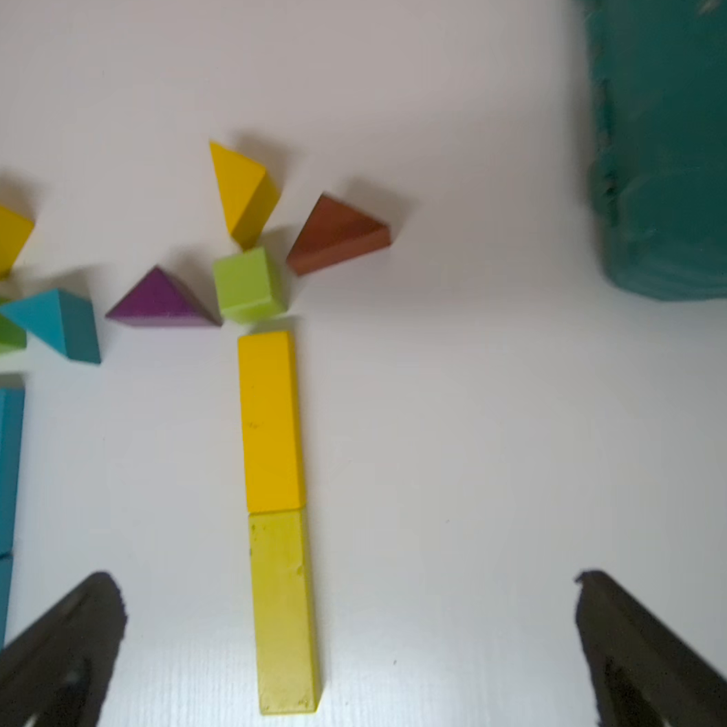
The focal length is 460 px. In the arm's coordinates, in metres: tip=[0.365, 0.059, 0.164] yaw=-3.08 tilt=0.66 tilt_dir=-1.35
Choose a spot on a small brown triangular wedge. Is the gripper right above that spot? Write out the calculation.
Small brown triangular wedge: pixel (336, 234)
Where the gripper would land: (379, 498)
Gap right in the image ~ -0.021 m
Gap up in the image ~ 0.134 m
Image right, in the arm's axes = (cos(yaw), sin(yaw)) = (cos(-3.08), sin(-3.08)) = (-0.998, -0.062)
Image up, in the arm's axes = (-sin(yaw), cos(yaw)) = (0.062, -0.998)
Move = gap right * image right + gap up * image up = -0.021 * (-0.998, -0.062) + 0.134 * (0.062, -0.998) = (0.029, -0.132) m
New position = tip + move = (0.365, 0.059) + (0.029, -0.132) = (0.394, -0.073) m
Length of the move = sqrt(0.029**2 + (-0.132)**2) = 0.135 m
Lined up (within 0.02 m)? 0.135 >= 0.02, so no
